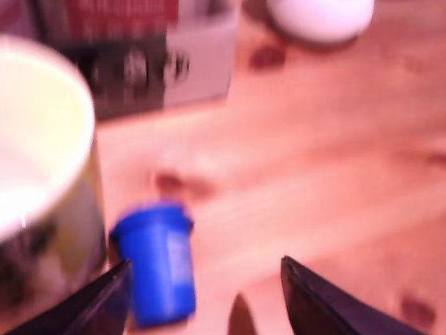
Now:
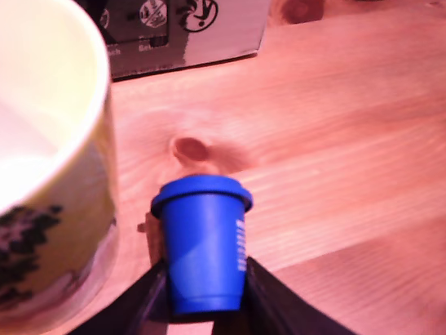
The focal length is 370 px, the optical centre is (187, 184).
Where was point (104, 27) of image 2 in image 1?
[94, 76]
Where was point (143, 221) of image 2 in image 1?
hidden
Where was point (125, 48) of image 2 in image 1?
[112, 91]
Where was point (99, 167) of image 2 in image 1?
[89, 197]
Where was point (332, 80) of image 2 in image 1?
[291, 119]
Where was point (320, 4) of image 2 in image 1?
[282, 53]
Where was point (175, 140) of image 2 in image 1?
[155, 173]
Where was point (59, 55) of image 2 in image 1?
[56, 108]
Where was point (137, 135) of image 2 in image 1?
[121, 168]
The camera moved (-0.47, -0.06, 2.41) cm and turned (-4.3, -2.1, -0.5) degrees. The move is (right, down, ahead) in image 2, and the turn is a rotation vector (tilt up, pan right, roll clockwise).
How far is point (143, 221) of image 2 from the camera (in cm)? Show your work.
In image 1: hidden, so can't triangulate
Estimated depth ≈ 14.8 cm
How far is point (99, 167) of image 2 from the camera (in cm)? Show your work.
In image 1: (89, 197)
Lens distortion: small
Corrected for the turn = (89, 197) rotated by (4.3, 2.1, 0.5) degrees = (103, 168)
Disparity in x = 103 - 99 = 4 px, too small to triangulate
Estimated depth ≈ 8.1 cm
